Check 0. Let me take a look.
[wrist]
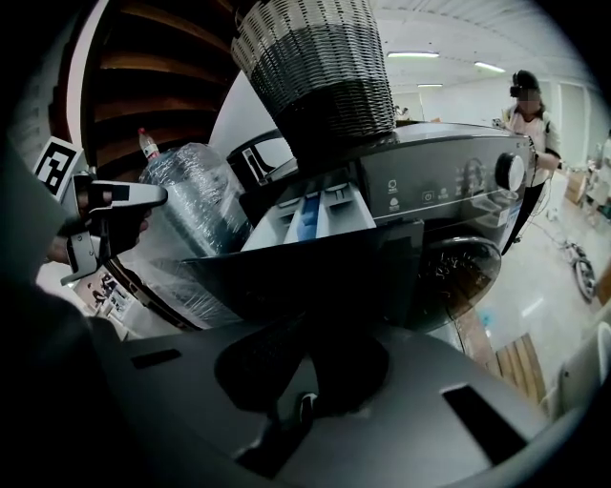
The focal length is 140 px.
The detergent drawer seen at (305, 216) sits 215 millimeters from the camera.
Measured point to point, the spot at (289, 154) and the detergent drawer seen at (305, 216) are 966 millimeters apart.
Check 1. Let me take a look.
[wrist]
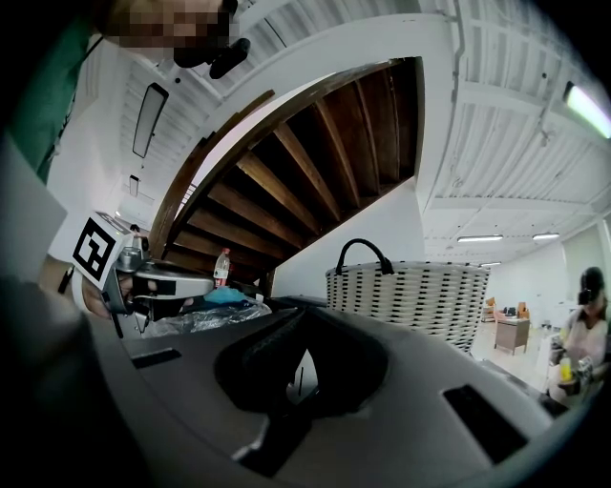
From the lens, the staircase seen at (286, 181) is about 1093 millimeters away.
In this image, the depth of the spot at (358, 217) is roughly 1592 millimeters.
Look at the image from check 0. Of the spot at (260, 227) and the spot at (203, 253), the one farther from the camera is the spot at (203, 253).
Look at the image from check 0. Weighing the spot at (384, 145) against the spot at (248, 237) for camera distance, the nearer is the spot at (384, 145).
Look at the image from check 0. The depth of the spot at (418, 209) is 173 millimeters.
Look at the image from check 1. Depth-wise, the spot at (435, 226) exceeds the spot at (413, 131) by 1293 millimeters.
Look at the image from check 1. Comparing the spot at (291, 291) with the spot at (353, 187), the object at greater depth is the spot at (291, 291).
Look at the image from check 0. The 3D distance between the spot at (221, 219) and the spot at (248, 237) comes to 159 millimeters.
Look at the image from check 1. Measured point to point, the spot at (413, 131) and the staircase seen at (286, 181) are 1255 millimeters apart.
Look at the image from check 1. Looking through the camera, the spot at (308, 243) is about 1776 millimeters away.
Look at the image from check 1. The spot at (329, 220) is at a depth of 1628 millimeters.
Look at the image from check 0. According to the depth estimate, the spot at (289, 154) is 967 millimeters from the camera.
